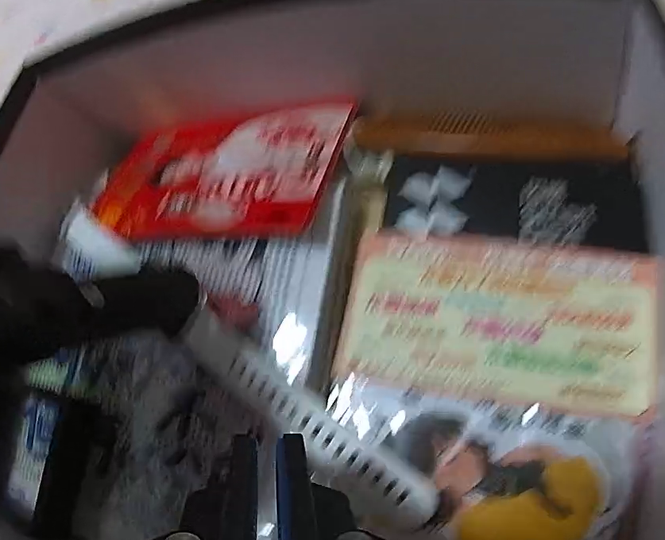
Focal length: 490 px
distance from the spot at column 328, row 361 to the spot at column 106, row 351 (centimeters)? A rough figure will do. Tell me briefly.

Estimated: 11 centimeters.

Compute the depth of the spot at column 346, row 143 in camera coordinates. (Unit: centimeters) A rough figure will do. Answer in a sentence.

I'd estimate 21 centimeters.

Where in the image can you see the long white perforated strip?

column 319, row 414

